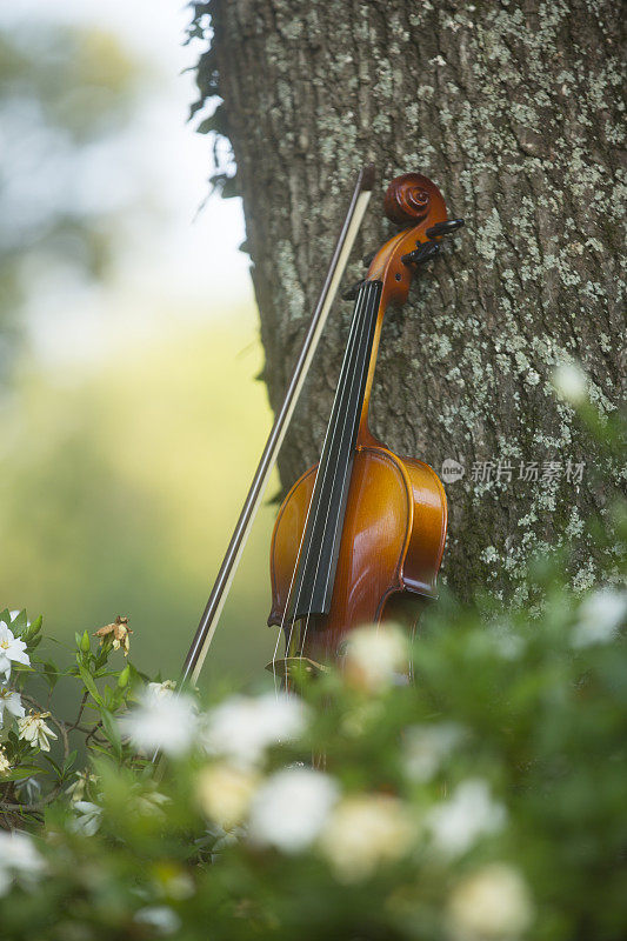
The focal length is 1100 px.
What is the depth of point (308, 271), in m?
1.021
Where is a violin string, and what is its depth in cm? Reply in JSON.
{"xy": [307, 515], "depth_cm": 86.5}
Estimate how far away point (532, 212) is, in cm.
93.5
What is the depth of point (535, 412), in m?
0.890
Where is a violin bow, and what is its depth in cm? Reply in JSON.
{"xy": [277, 428], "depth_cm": 92.8}
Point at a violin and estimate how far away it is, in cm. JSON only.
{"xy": [360, 480], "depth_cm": 84.7}
